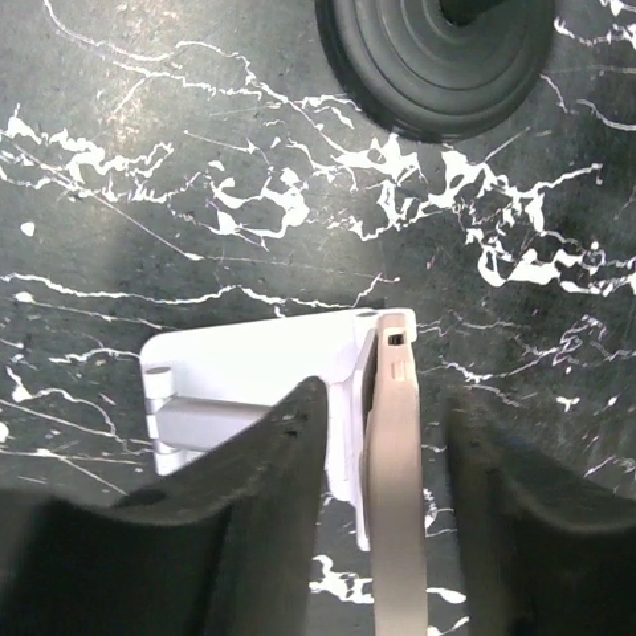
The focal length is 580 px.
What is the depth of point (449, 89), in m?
0.252
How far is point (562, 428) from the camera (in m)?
0.341
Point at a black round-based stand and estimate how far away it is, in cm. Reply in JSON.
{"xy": [436, 60], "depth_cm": 24.7}
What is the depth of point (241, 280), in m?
0.253
